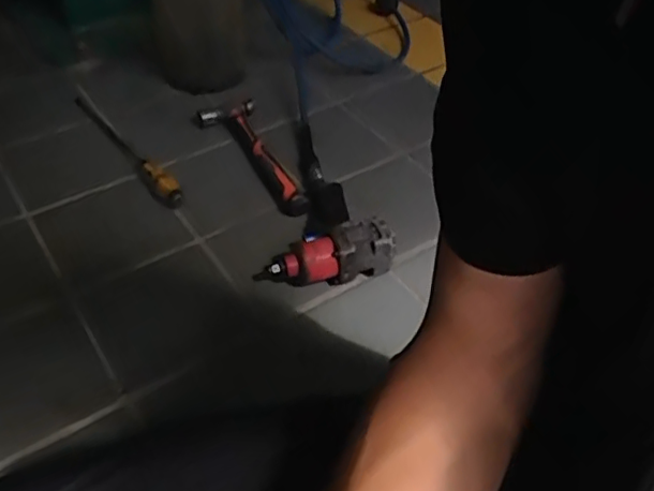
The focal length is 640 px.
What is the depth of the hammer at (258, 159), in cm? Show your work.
Edges: (205, 108), (305, 213)
Actual size across the view ≈ 26.1 cm
Apparent size = √((305 − 205)² + (213 − 108)²) = 145 px
Depth = focal length × actual size ÷ apparent size = 640 × 26.1 ÷ 145 = 115.2 cm
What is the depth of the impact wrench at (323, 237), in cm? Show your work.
Edges: (263, 268), (391, 267)
Actual size across the view ≈ 20.1 cm
Apparent size = √((391 − 263)² + (268 − 267)²) = 128 px
Depth = focal length × actual size ÷ apparent size = 640 × 20.1 ÷ 128 = 100.5 cm
